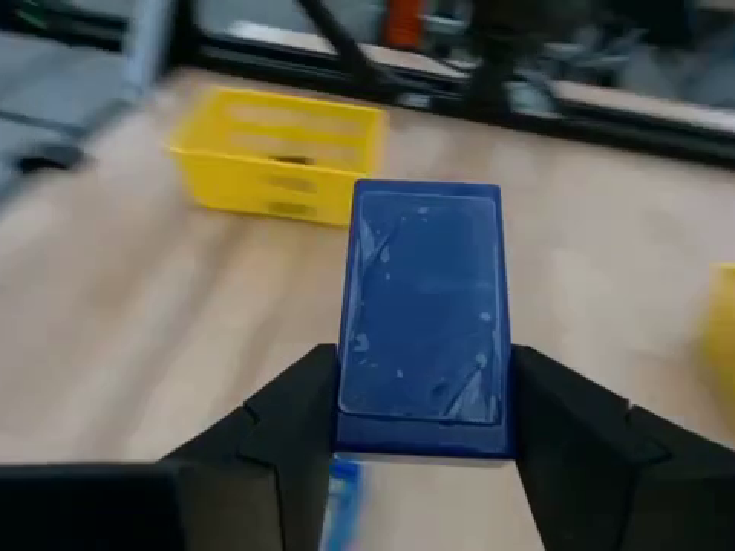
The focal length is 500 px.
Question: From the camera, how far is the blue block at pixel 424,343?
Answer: 9.5 centimetres

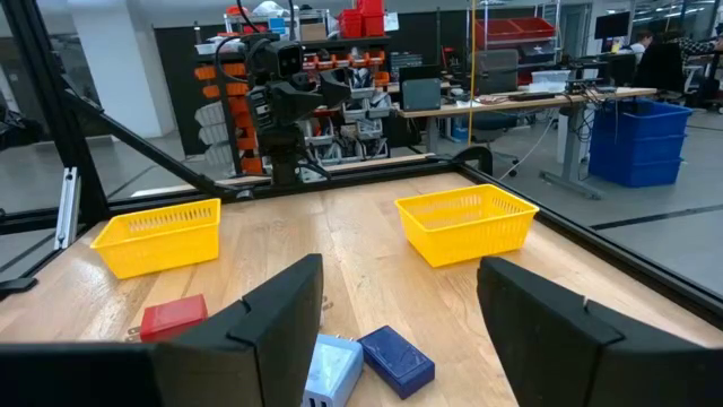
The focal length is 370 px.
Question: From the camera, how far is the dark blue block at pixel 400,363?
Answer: 28.4 centimetres

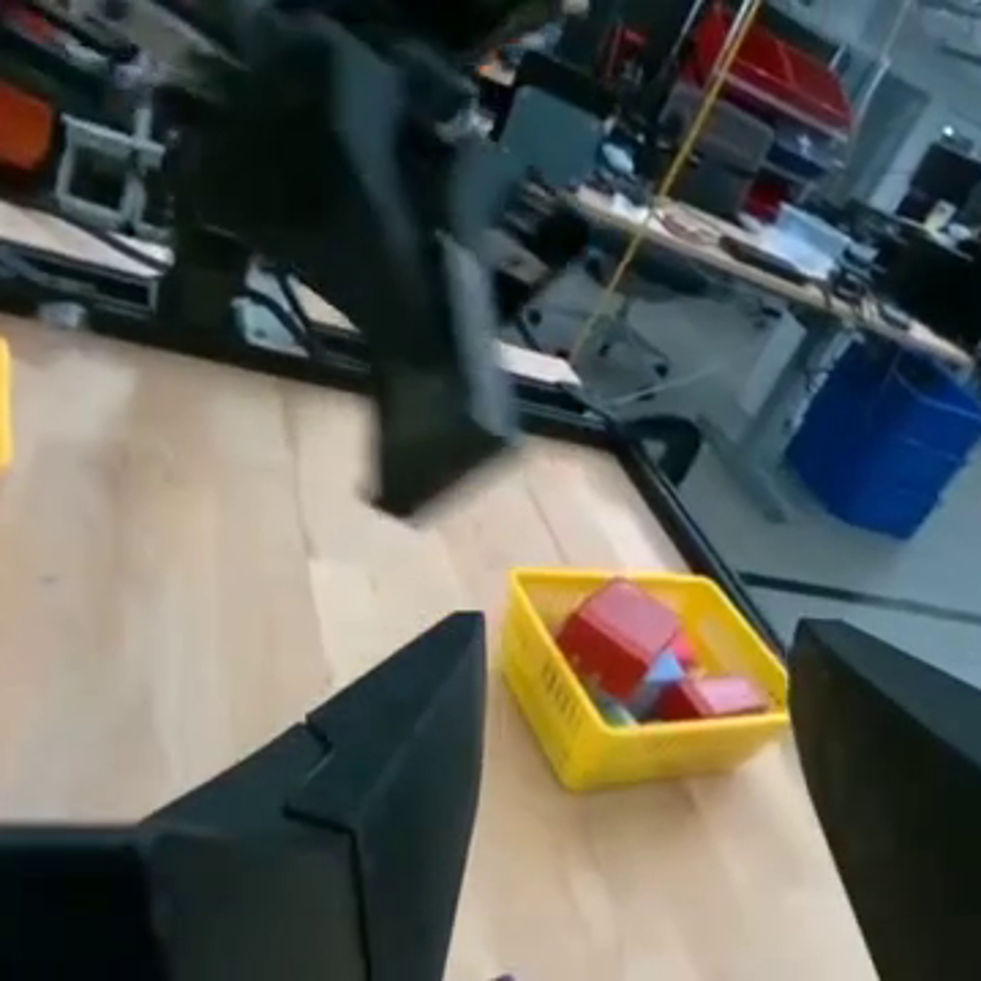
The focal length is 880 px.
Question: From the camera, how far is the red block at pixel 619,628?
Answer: 42.6 centimetres

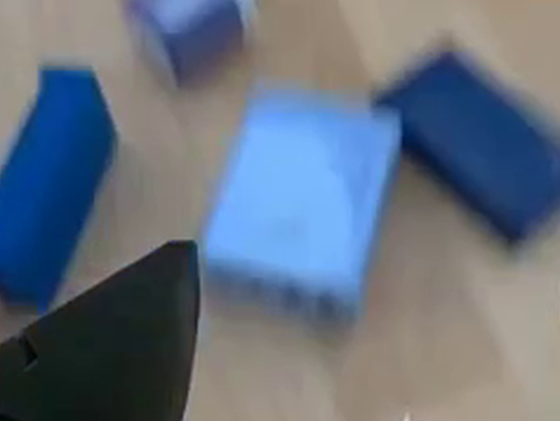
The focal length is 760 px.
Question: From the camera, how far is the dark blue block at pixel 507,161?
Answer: 21.8 centimetres

